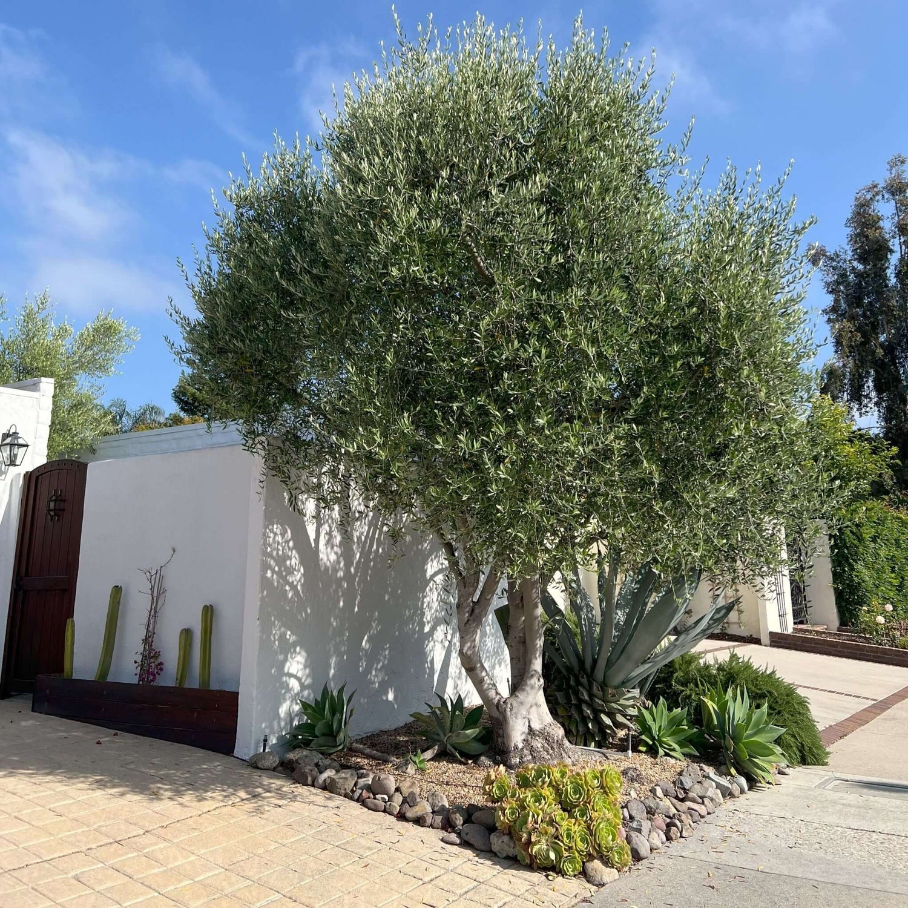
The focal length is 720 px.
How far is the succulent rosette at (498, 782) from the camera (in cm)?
512.5
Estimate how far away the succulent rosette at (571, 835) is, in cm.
448.4
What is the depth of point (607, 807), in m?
4.742
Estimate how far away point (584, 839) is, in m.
4.504
